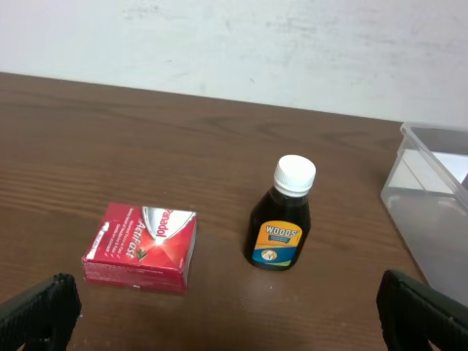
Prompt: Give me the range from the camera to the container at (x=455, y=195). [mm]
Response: about 275 mm

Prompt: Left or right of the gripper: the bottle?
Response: right

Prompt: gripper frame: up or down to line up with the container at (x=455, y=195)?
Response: down

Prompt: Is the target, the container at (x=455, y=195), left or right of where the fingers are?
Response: right

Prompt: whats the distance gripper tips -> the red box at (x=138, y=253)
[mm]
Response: about 182 mm

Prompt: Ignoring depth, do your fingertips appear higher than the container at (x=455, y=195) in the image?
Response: no

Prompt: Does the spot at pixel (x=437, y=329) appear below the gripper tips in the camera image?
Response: yes

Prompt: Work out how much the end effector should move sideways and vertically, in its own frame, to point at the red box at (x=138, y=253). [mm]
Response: left: 67 mm / down: 100 mm

